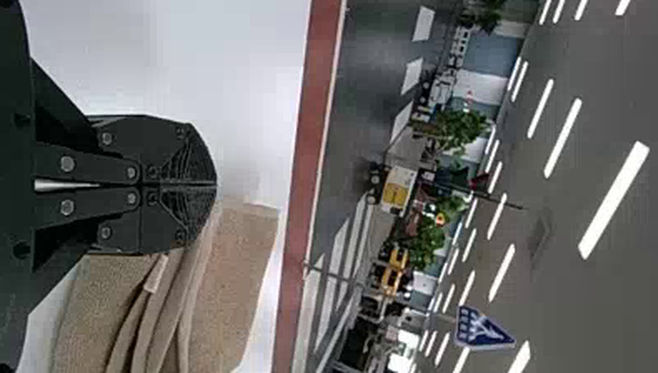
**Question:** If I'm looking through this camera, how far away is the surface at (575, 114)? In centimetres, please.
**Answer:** 535.8

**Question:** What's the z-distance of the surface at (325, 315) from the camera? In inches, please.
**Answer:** 223.2

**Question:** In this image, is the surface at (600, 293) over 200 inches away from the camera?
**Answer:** nope

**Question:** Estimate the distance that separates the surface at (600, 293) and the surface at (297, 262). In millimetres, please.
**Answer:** 2865

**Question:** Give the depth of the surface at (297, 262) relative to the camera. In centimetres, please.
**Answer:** 362.7

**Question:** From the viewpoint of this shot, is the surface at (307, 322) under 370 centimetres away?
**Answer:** nope

